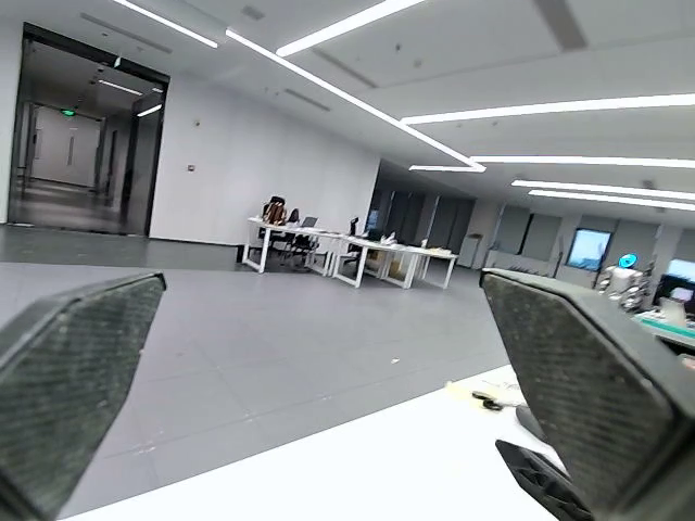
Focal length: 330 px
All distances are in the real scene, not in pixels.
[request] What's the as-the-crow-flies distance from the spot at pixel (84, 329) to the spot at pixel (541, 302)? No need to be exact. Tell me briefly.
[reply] Close to 9 cm.
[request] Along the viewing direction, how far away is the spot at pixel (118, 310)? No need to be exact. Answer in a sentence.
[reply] I'd say 8 cm.
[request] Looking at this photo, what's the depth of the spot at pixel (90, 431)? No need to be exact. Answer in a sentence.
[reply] I'd estimate 7 cm.
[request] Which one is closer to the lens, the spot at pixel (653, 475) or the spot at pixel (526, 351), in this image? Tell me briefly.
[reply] the spot at pixel (653, 475)
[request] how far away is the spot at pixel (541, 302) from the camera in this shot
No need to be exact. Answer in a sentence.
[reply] That's 7 cm.
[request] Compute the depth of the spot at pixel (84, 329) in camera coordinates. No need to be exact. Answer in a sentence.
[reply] It's 6 cm away.
